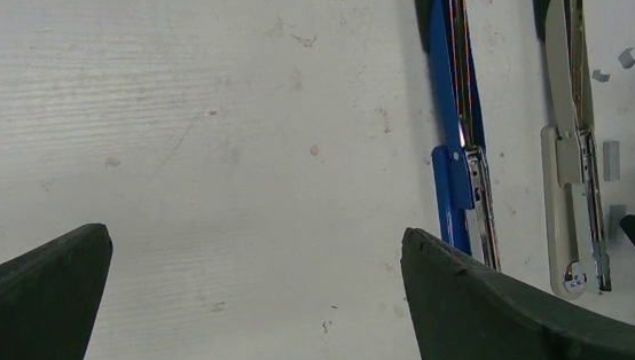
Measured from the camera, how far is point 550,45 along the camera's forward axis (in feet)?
1.37

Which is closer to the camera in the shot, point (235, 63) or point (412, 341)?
point (235, 63)

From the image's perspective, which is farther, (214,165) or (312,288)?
(312,288)

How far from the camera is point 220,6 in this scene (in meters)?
0.32

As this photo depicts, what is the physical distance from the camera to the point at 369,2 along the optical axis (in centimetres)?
36.4

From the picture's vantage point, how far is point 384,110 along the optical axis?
37.6 cm

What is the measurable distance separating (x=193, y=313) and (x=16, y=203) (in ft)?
0.43

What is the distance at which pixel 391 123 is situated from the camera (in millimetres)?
379

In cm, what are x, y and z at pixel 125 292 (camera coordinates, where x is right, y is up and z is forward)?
(-12.4, -7.3, 31.1)

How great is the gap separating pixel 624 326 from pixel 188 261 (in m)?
0.28

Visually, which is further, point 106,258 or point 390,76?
point 390,76

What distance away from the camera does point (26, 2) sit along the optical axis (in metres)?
0.28

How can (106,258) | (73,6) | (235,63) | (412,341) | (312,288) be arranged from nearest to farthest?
(106,258) < (73,6) < (235,63) < (312,288) < (412,341)

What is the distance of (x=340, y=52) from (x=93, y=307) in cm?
27.1

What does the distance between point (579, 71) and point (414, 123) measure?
0.14 meters

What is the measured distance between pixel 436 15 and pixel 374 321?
231mm

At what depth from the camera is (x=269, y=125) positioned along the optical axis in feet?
1.12

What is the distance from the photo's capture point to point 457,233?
0.40m

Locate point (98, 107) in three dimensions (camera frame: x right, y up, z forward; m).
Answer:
(-0.136, 0.045, 0.296)

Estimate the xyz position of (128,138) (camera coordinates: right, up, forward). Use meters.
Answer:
(-0.120, 0.027, 0.305)

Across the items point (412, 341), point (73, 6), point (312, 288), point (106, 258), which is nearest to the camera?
point (106, 258)

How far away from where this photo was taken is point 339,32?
1.170ft

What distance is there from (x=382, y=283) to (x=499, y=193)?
0.13 metres
